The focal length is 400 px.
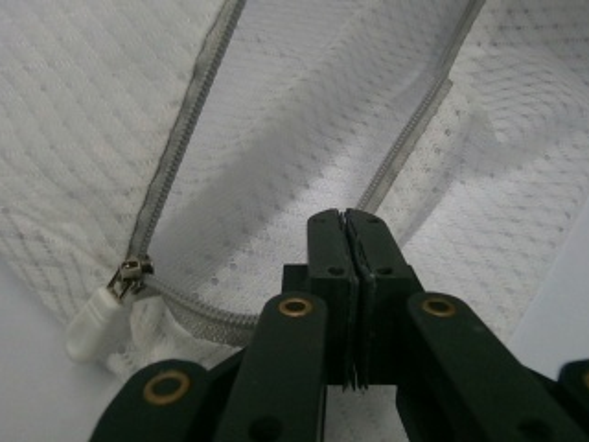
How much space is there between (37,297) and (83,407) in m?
0.028

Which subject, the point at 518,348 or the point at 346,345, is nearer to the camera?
the point at 346,345

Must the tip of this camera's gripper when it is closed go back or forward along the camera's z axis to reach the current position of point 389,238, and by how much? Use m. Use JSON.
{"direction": "back", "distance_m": 0.026}

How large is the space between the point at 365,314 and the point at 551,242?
83 millimetres

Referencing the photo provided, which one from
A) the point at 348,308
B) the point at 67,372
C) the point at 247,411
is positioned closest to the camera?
the point at 247,411

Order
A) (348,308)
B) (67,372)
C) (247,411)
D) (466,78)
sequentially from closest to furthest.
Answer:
(247,411) < (348,308) < (67,372) < (466,78)

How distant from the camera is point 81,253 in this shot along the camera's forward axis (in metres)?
0.092

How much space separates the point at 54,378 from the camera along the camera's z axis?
97mm

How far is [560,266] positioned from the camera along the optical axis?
4.67 inches

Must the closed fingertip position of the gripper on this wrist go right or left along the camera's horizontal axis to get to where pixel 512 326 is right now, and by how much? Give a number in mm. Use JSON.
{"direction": "right", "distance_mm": 48}

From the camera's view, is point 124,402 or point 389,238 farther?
point 389,238

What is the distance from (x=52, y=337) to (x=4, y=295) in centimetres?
1.8

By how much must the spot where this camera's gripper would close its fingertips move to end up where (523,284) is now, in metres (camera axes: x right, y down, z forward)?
(0.056, 0.012, 0.003)

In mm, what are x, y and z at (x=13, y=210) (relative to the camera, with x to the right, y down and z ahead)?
(-69, -2, 97)

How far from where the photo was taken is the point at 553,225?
0.417ft

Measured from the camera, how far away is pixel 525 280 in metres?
0.117

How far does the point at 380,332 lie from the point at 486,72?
0.137 m

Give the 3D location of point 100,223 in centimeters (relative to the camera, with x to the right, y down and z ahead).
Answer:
(-4.7, 0.1, 9.6)

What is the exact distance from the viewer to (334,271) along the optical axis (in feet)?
0.257

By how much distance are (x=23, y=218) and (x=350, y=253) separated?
7.9cm

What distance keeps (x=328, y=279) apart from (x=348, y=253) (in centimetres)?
1.3

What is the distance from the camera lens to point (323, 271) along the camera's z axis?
3.02 inches

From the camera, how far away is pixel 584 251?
0.121 meters

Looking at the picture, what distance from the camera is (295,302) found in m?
0.072

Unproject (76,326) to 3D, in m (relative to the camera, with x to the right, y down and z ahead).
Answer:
(-0.046, 0.022, 0.083)

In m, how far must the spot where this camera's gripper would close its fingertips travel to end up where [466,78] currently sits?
0.100

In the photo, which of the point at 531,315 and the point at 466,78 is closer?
the point at 531,315
